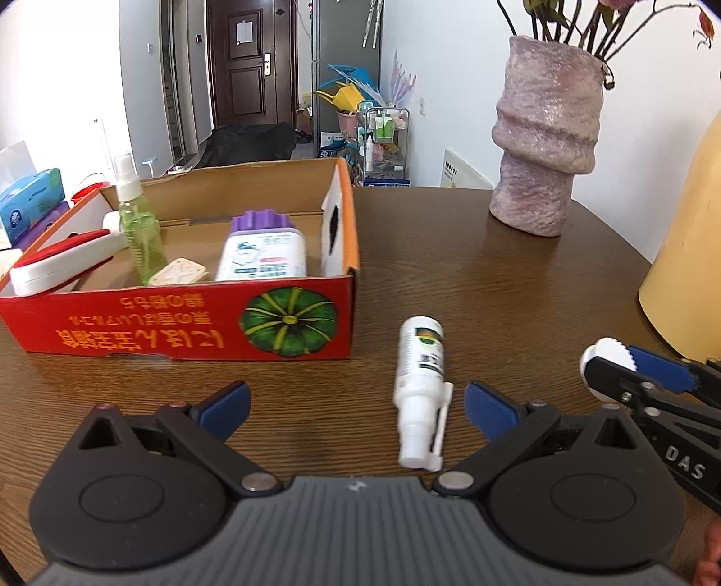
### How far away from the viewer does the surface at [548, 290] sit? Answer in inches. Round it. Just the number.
11

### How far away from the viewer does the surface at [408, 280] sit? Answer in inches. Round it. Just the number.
12

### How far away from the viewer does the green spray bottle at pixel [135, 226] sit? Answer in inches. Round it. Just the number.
9

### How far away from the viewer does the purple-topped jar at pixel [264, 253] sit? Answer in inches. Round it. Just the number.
9

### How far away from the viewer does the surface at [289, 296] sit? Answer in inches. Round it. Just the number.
7

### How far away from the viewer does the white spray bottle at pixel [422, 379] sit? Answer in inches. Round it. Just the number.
7

